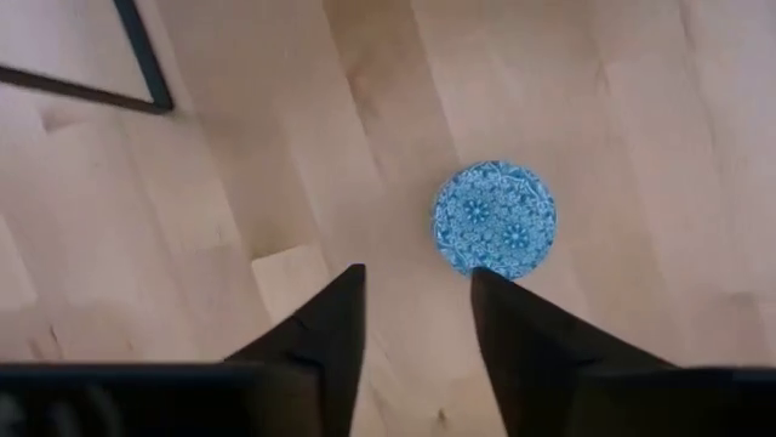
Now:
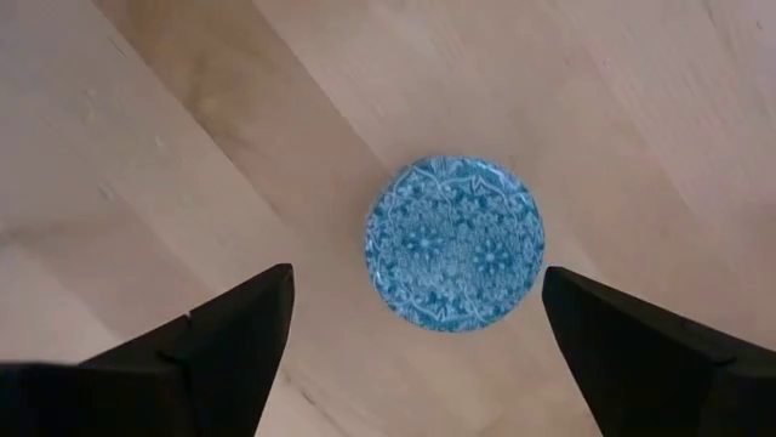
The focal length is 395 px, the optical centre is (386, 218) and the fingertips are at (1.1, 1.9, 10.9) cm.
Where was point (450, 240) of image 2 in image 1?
[493, 215]
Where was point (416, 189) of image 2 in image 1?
[484, 175]
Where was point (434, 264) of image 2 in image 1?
[478, 227]
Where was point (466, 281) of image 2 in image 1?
[494, 246]
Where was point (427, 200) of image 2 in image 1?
[489, 184]
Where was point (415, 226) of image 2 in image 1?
[475, 197]
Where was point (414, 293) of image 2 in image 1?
[458, 241]
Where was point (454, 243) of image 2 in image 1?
[495, 218]
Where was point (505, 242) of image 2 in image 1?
[528, 229]
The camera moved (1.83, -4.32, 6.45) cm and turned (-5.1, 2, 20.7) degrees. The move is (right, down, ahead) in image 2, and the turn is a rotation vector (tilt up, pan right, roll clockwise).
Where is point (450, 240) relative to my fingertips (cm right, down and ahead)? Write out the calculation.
Same point in image 1: (493, 215)
Lens distortion: small
With the camera's turn undone = (493, 215) rotated by (5.1, -2, -20.7) degrees = (465, 145)
Parallax in y = 145 - 240 = -95 px
Pixels from centre = 145 - 218 = -73 px
Depth = (focal length * move down - pixels from centre * move ahead) / parallax = (395 * (-4.32) - (-73) * 6.45) / (-95) = (-1706.4 - (-470.85)) / (-95) = -1235.55 / (-95) = 13.0 cm
Right of the camera = (x - centre x) * depth / focal length = (450 - 386) * 13.0 / 395 = 2.1 cm
Down from the camera = (y - centre y) * depth / focal length = (240 - 218) * 13.0 / 395 = 0.7 cm
Offset = (right, down, depth) - fingertips = (2.1, 0.7, 13.0) - (1.1, 1.9, 10.9) = (1.0, -1.2, 2.1) cm
If I closed now, would that point be between the fingertips? no
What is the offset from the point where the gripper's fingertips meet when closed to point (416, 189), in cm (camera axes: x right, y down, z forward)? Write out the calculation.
Same point in image 1: (484, 175)
Lens distortion: small
With the camera's turn undone = (484, 175) rotated by (5.1, -2, -20.7) degrees = (443, 110)
Parallax in y = 110 - 189 = -79 px
Pixels from centre = 110 - 218 = -108 px
Depth = (focal length * move down - pixels from centre * move ahead) / parallax = (395 * (-4.32) - (-108) * 6.45) / (-79) = (-1706.4 - (-696.6)) / (-79) = -1009.8 / (-79) = 12.8 cm
Right of the camera = (x - centre x) * depth / focal length = (416 - 386) * 12.8 / 395 = 1.0 cm
Down from the camera = (y - centre y) * depth / focal length = (189 - 218) * 12.8 / 395 = -0.9 cm
Offset = (right, down, depth) - fingertips = (1.0, -0.9, 12.8) - (1.1, 1.9, 10.9) = (-0.1, -2.8, 1.9) cm
If I closed now, would that point be between the fingertips? no
